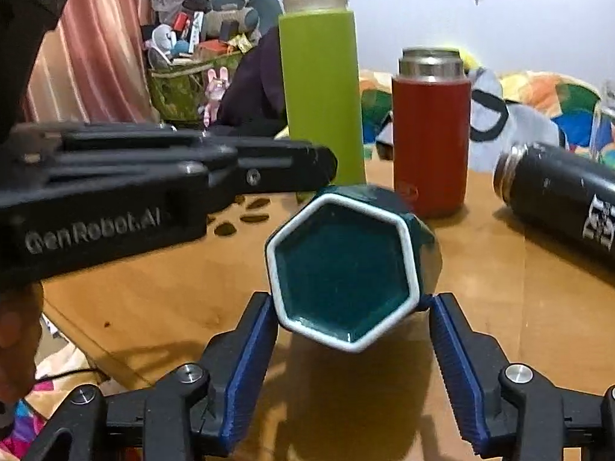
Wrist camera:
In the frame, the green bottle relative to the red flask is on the left.
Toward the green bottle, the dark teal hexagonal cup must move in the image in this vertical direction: up.
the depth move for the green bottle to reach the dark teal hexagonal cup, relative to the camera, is closer
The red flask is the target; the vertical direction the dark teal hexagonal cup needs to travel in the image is up.
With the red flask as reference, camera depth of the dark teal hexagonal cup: closer.
